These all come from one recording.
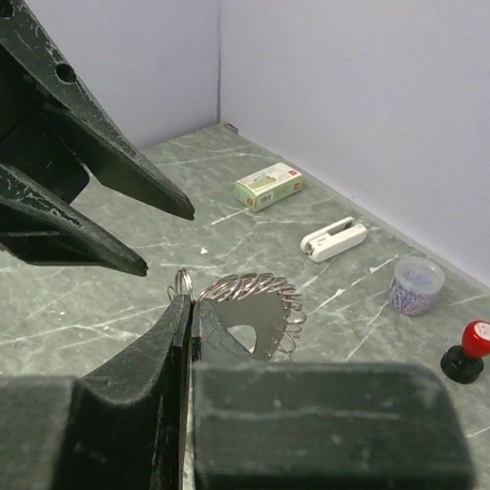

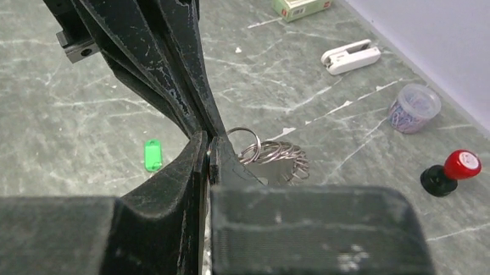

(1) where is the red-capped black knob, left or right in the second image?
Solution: Right
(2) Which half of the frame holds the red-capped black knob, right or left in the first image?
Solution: Right
